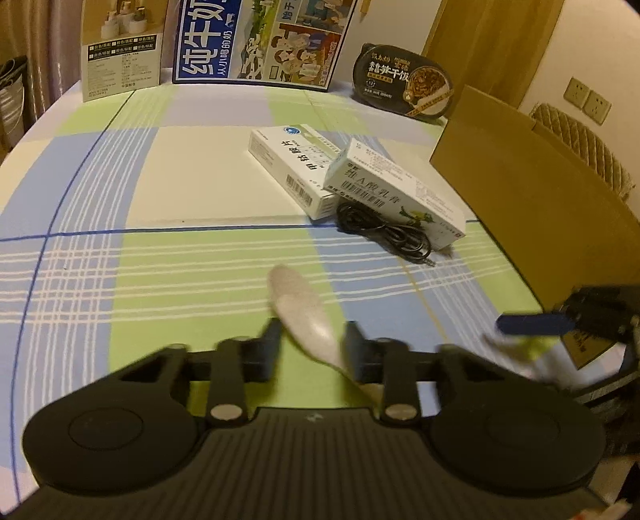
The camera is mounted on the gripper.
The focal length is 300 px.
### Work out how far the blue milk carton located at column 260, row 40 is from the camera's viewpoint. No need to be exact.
38 cm

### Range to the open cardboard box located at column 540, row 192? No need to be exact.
24 cm

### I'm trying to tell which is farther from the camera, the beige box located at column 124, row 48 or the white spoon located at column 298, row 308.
the beige box

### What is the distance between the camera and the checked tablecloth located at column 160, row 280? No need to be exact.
17 cm

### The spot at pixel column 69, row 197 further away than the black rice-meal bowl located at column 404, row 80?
no

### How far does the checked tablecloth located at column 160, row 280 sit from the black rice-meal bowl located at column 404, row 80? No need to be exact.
53 cm

